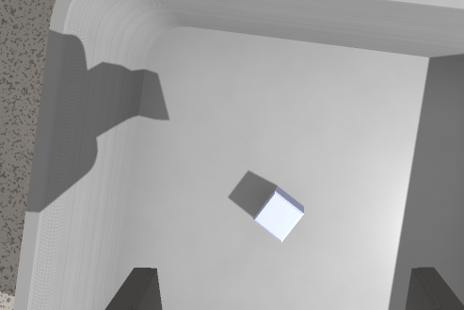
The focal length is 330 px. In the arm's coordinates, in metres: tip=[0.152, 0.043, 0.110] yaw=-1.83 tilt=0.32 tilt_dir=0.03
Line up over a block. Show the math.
Block: pixel (280, 214)
Going straight down, the gripper lands at: (295, 211)
Gap right in the picture: about -0.010 m
Gap up in the picture: about -0.002 m
Picture right, in the arm's axes = (cos(yaw), sin(yaw)) = (cos(-1.83), sin(-1.83)) = (-0.256, -0.967)
Picture up, in the arm's axes = (-sin(yaw), cos(yaw)) = (0.967, -0.256)
Move = gap right * picture right + gap up * picture up = -0.010 * (-0.256, -0.967) + (-0.002) * (0.967, -0.256) = (0.001, 0.010) m
New position = tip + move = (0.152, 0.043) + (0.001, 0.010) = (0.153, 0.053) m
Length of the move = sqrt(0.001^2 + 0.010^2) = 0.010 m
Lined up already (within 0.02 m)? 0.010 < 0.02, so yes
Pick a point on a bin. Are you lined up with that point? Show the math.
Bin: pixel (314, 118)
Going straight down, the gripper lands at: (295, 211)
Gap right in the picture: about 0.013 m
Gap up in the picture: about 0.060 m
Picture right, in the arm's axes = (cos(yaw), sin(yaw)) = (cos(-1.83), sin(-1.83)) = (-0.256, -0.967)
Picture up, in the arm's axes = (-sin(yaw), cos(yaw)) = (0.967, -0.256)
Move = gap right * picture right + gap up * picture up = 0.013 * (-0.256, -0.967) + 0.060 * (0.967, -0.256) = (0.055, -0.028) m
New position = tip + move = (0.152, 0.043) + (0.055, -0.028) = (0.207, 0.015) m
Length of the move = sqrt(0.055^2 + (-0.028)^2) = 0.062 m
Lined up (within 0.02 m)? 0.062 >= 0.02, so no
